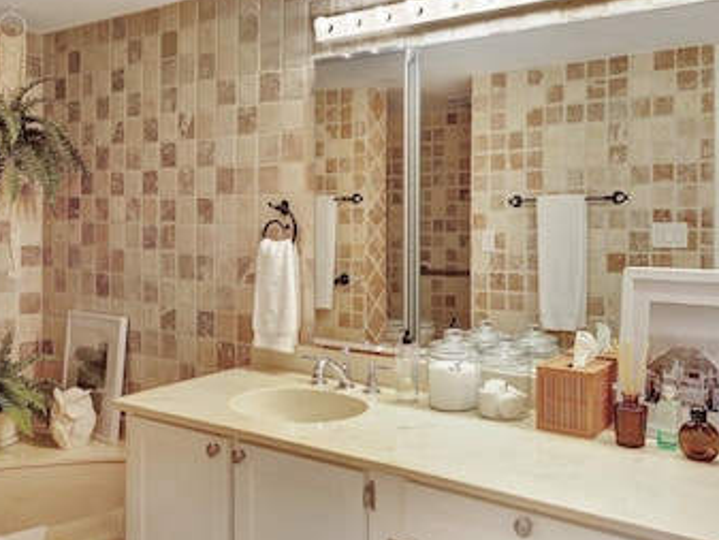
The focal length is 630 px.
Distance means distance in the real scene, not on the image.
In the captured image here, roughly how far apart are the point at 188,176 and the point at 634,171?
1.77 m

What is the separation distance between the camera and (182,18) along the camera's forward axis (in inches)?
104

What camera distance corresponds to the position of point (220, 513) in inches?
71.7

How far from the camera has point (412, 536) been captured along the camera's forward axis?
57.1 inches

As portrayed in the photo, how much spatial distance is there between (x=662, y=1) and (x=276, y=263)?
147cm

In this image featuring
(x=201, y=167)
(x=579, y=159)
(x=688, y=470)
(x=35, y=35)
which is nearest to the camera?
(x=688, y=470)

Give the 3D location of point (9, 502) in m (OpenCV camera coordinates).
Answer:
(-1.32, 0.88, 2.65)

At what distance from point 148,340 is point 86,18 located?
4.76ft

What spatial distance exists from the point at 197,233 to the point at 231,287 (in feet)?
0.92

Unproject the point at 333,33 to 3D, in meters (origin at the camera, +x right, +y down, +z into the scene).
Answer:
(-0.08, -0.83, 2.18)

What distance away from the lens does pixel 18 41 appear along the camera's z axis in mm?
2908

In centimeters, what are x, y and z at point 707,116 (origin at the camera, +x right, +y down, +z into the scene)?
(89, -39, 150)

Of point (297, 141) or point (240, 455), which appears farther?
point (297, 141)

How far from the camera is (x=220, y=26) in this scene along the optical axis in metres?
2.51

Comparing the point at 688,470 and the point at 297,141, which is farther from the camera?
the point at 297,141

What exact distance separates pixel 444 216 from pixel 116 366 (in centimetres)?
167

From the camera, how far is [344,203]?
7.38 ft

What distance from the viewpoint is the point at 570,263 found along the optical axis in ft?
5.71

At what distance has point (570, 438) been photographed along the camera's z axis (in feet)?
5.04

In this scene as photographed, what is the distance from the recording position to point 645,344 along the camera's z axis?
1559 millimetres

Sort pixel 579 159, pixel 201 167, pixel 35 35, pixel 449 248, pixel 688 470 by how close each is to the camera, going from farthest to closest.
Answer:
1. pixel 35 35
2. pixel 201 167
3. pixel 449 248
4. pixel 579 159
5. pixel 688 470

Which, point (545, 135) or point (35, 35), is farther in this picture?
point (35, 35)

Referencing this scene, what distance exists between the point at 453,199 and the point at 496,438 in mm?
763
